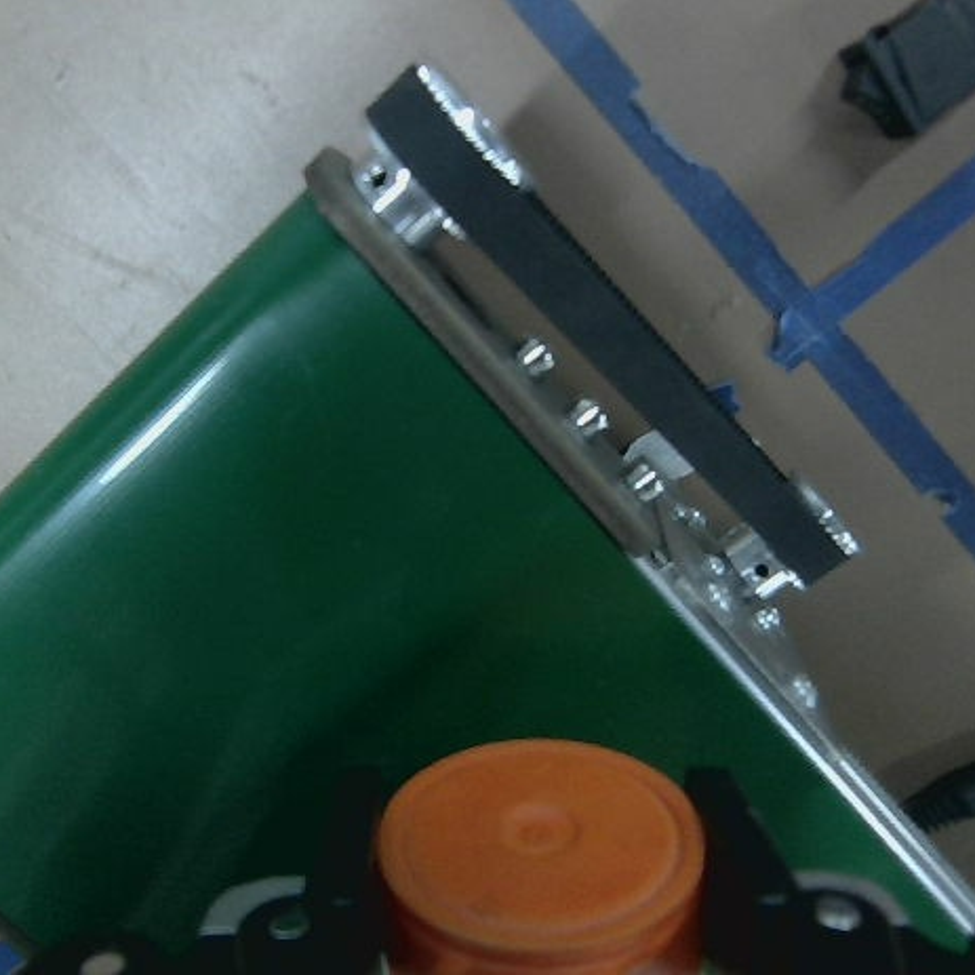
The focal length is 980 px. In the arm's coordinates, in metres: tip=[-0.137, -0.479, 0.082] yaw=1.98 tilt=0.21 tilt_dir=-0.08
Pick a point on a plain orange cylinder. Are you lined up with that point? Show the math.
Plain orange cylinder: pixel (535, 858)
Going straight down, the gripper lands at: (540, 601)
Error right in the picture ≈ 0.002 m
Error up in the picture ≈ 0.014 m (as if seen from straight overhead; perspective puts the point's pixel below the landing spot)
Picture right, in the arm's axes = (cos(yaw), sin(yaw)) = (cos(1.98), sin(1.98)) = (-0.398, 0.917)
Picture up, in the arm's axes = (-sin(yaw), cos(yaw)) = (-0.917, -0.398)
Move = error right × picture right + error up × picture up = 0.002 × (-0.398, 0.917) + 0.014 × (-0.917, -0.398) = (-0.014, -0.004) m
Goal = tip + move = (-0.137, -0.479) + (-0.014, -0.004) = (-0.151, -0.483) m
Distance to move = √((-0.014)² + (-0.004)²) = 0.015 m
Lined up (within 0.02 m)? 0.015 < 0.02, so yes
